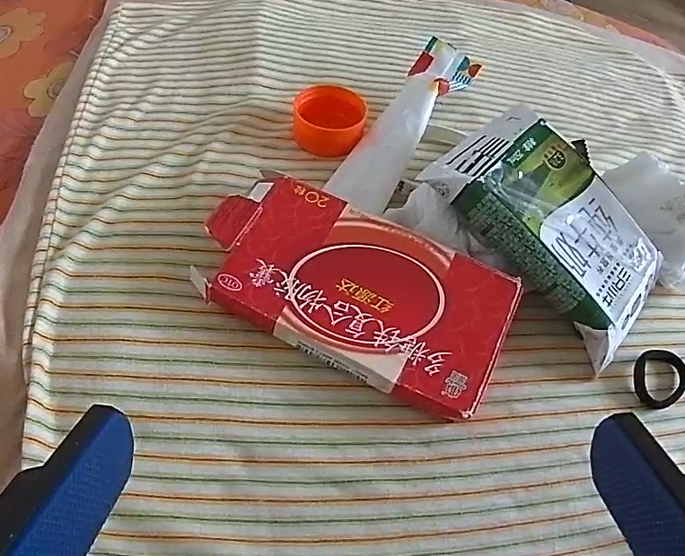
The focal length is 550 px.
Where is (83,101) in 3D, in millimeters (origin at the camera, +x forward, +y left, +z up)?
(340, 180, 120)

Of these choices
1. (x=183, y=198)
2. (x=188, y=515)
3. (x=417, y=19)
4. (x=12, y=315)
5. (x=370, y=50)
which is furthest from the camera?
(x=417, y=19)

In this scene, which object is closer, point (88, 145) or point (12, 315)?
point (12, 315)

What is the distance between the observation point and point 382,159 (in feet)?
1.031

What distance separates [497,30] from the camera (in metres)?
0.463

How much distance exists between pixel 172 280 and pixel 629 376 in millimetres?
251

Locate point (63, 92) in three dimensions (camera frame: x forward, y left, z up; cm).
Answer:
(35.6, 20.7, 13.5)

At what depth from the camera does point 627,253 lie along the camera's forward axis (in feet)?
0.916

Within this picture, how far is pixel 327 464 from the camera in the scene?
0.769 feet

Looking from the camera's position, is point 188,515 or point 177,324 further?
point 177,324

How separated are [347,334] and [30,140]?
26.6cm

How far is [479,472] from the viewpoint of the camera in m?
0.240

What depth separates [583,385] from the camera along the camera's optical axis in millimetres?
270

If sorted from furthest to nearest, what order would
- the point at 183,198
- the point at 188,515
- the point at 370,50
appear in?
1. the point at 370,50
2. the point at 183,198
3. the point at 188,515

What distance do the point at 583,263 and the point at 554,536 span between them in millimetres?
139

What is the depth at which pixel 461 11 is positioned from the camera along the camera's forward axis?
466 mm

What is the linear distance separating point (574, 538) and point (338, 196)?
0.676 ft

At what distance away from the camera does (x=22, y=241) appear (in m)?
0.272

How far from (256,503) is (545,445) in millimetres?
139

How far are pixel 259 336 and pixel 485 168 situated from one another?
0.141 meters

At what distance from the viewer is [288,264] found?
0.258 meters

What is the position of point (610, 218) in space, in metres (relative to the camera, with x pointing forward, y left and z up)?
(0.283, -0.149, 0.033)

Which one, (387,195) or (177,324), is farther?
(387,195)
